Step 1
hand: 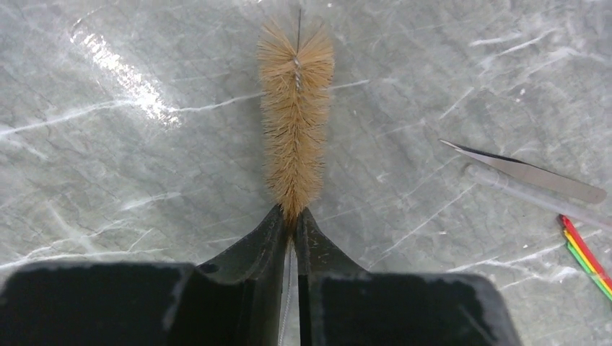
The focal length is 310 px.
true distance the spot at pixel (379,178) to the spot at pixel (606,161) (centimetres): 13.7
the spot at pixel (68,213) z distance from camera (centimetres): 13.9
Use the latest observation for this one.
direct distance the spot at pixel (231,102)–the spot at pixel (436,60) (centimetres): 9.2
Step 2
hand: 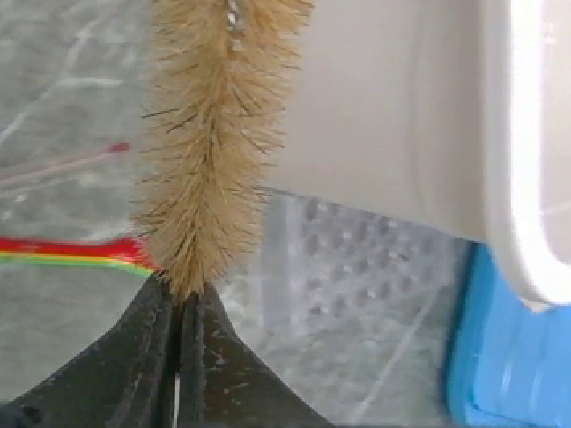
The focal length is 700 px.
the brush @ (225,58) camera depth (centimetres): 12.5
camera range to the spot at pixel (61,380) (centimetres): 8.7
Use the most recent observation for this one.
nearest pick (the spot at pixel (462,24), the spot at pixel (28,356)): spot at pixel (462,24)
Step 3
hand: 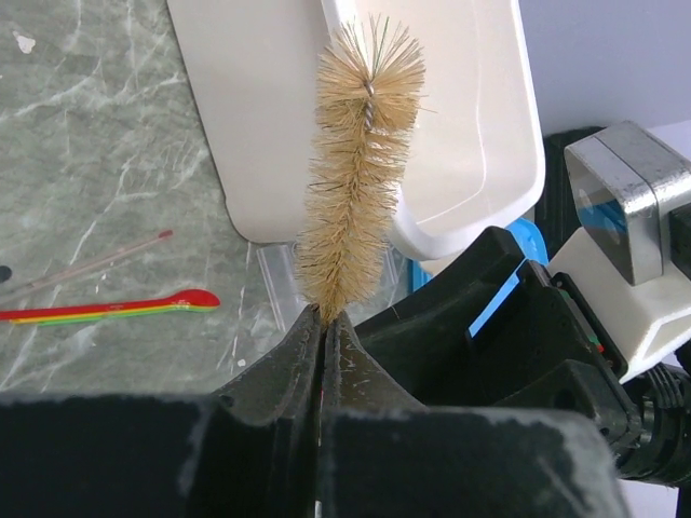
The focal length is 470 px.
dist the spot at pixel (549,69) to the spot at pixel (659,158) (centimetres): 63.0
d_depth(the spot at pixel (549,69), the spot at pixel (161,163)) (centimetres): 34.1
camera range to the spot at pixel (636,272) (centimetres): 14.8
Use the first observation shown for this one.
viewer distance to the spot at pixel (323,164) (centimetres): 14.9
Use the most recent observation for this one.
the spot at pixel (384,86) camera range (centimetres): 11.8
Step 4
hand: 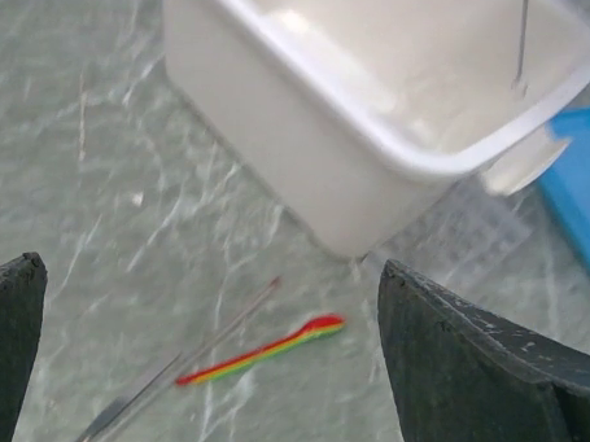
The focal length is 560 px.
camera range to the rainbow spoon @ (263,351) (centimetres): 44.1
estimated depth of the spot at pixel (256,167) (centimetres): 50.5
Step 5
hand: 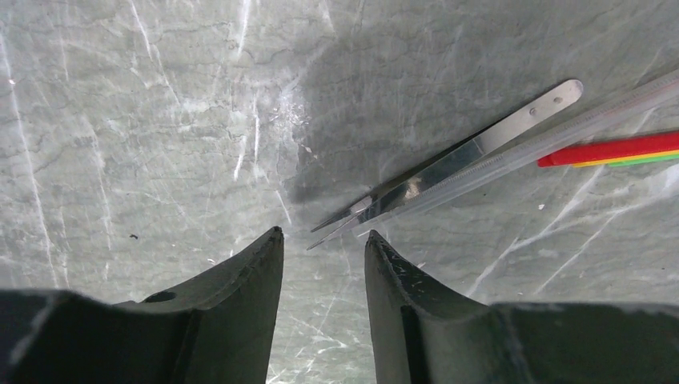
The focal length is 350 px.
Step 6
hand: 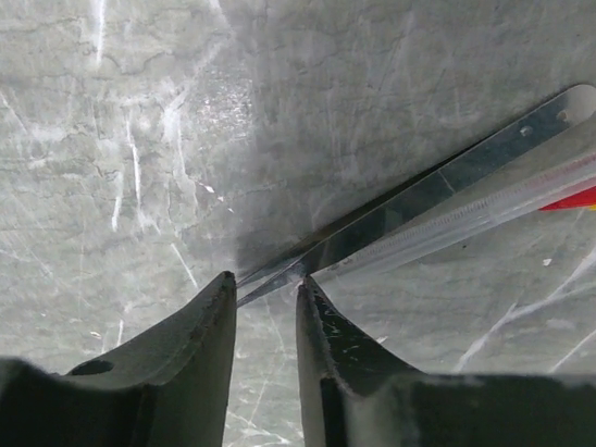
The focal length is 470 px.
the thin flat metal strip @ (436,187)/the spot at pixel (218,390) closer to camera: spot at pixel (218,390)
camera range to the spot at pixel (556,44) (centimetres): 10.2
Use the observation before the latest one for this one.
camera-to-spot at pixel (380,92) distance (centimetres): 12.6
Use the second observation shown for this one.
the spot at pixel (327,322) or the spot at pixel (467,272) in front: spot at pixel (327,322)
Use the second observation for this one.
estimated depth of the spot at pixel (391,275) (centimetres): 46.3
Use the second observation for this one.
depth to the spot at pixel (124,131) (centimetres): 31.7
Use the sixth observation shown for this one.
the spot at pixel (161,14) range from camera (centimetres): 10.8
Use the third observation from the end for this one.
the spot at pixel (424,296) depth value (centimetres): 11.7
